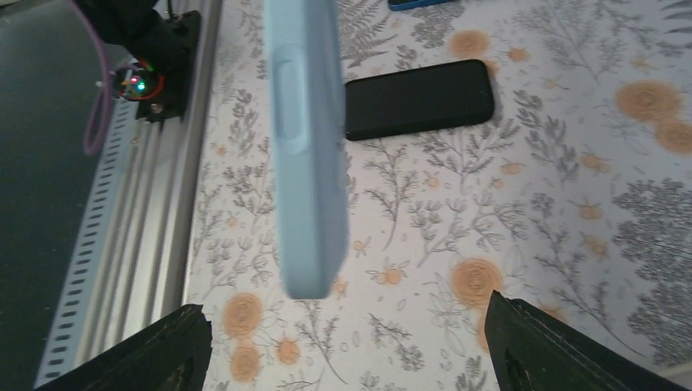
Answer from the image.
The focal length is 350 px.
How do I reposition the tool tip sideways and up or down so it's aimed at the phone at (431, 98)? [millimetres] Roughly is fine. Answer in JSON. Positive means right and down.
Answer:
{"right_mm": 74, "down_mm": -13}
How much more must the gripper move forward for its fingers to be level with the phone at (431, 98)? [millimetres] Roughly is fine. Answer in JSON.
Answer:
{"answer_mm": 288}
